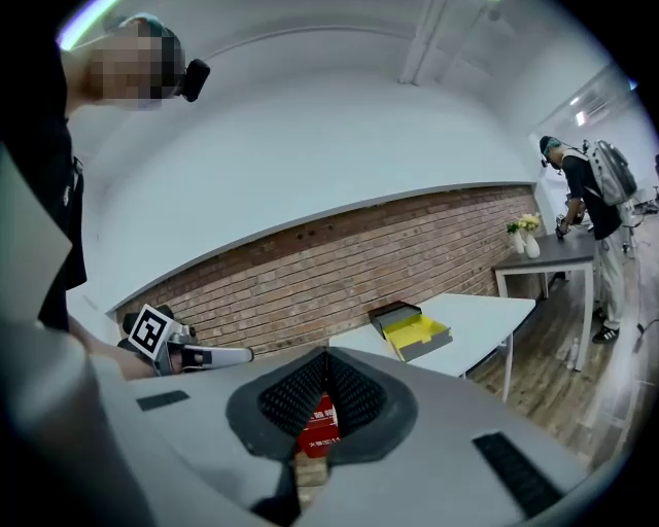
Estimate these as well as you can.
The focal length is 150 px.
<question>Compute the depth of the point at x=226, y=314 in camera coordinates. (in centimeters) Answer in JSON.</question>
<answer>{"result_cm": 86.8}</answer>
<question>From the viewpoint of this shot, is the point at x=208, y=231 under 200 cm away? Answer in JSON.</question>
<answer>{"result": true}</answer>
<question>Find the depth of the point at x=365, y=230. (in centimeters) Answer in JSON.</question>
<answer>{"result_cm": 93.1}</answer>
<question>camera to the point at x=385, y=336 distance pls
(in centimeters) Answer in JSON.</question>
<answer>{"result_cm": 59.0}</answer>
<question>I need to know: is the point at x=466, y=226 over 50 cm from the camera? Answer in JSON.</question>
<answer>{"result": true}</answer>
